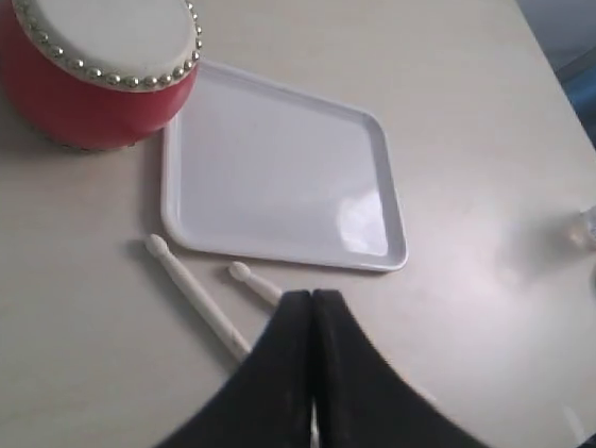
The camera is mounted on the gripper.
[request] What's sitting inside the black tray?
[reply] The tray is white or pale grey, not black, and there's nothing in it.
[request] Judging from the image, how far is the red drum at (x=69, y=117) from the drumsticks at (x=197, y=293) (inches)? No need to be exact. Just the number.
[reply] 6
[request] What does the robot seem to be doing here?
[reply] It seems to be reaching for the sticks on the table, probably to pick one up.
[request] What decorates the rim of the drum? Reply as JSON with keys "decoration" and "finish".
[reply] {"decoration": "row of round studs", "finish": "shiny metallic"}
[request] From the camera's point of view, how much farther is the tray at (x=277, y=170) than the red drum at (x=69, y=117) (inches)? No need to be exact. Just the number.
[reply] 6
